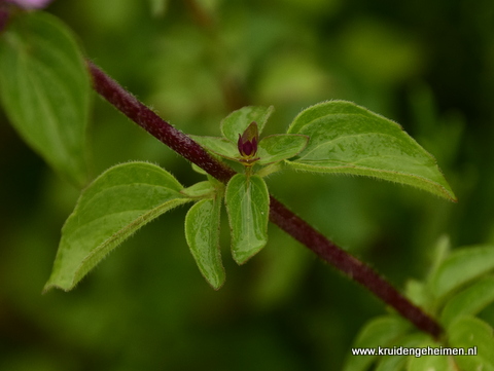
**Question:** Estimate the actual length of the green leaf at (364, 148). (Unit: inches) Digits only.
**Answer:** 0.9

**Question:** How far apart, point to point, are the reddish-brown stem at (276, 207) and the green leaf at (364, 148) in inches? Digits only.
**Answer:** 0.6

